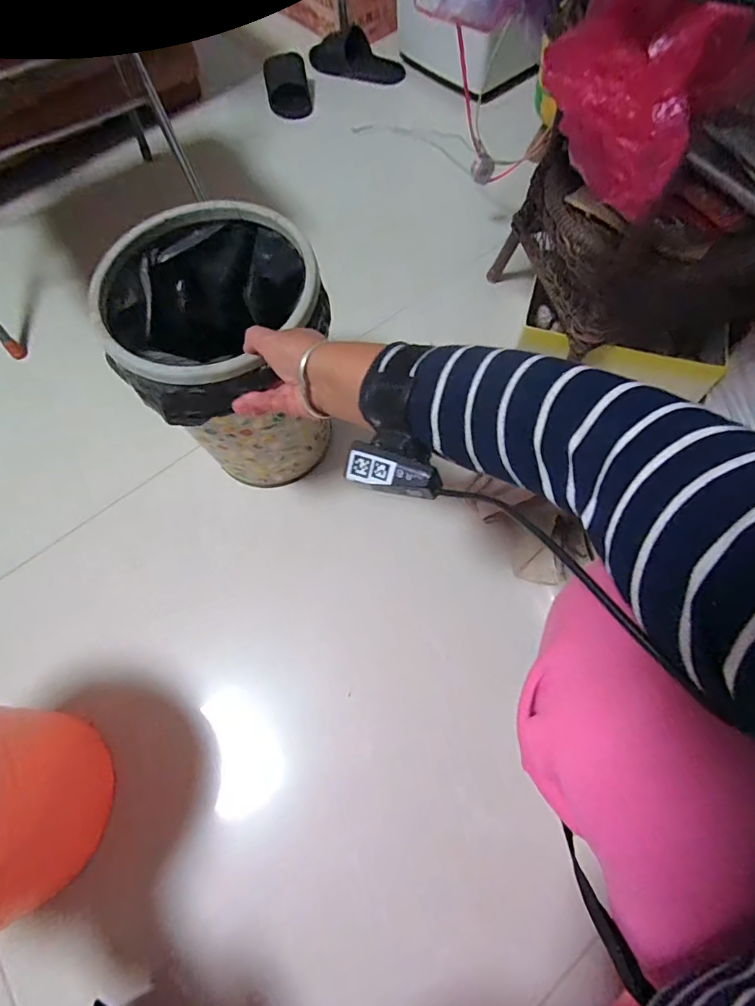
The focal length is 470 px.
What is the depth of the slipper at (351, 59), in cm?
117.9
